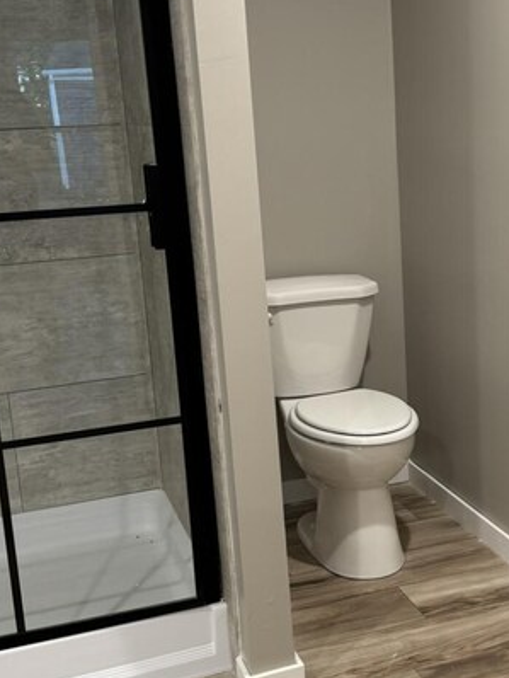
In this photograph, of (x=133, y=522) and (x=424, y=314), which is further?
(x=424, y=314)

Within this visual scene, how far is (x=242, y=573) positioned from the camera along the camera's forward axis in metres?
2.37

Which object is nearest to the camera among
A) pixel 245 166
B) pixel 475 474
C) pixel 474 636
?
pixel 245 166

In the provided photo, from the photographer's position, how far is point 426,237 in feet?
11.0

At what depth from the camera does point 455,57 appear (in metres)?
3.00

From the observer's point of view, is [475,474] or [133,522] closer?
[133,522]

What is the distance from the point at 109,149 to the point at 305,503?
1.61m

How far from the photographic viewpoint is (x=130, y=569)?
2.67m

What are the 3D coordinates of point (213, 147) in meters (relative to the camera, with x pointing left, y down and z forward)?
(0.08, -0.40, 2.18)

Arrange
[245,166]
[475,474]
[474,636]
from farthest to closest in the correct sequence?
[475,474], [474,636], [245,166]

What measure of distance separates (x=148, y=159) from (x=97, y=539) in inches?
38.0

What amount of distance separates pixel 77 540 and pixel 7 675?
14.0 inches

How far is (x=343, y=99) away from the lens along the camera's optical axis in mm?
3438

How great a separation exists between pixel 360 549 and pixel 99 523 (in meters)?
0.79

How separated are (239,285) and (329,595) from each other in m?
1.10

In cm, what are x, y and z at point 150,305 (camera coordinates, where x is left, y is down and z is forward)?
(25, -8, 254)

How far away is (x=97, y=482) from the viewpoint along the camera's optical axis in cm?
261

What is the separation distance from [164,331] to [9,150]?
54 cm

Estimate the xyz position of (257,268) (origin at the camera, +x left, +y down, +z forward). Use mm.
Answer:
(-9, -152, 2259)

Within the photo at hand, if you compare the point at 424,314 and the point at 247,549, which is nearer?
the point at 247,549

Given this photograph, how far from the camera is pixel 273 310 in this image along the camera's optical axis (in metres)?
3.19

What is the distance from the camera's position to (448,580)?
9.65 ft

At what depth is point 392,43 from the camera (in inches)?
136
